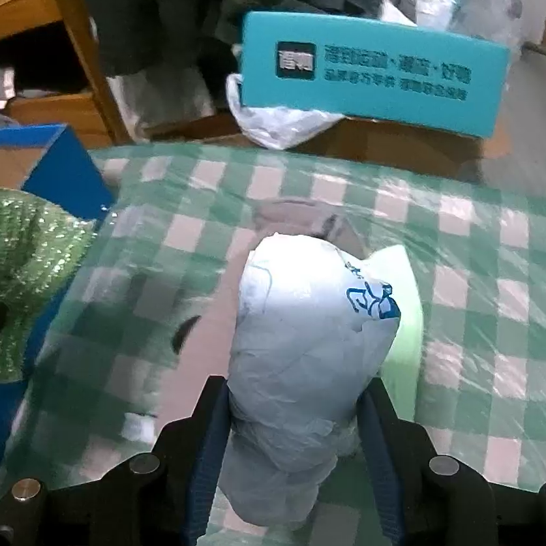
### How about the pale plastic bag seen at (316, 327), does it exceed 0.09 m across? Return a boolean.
false

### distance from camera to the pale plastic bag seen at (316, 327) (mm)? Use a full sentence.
Along the camera's viewing axis, the pale plastic bag seen at (316, 327) is 107 mm out.

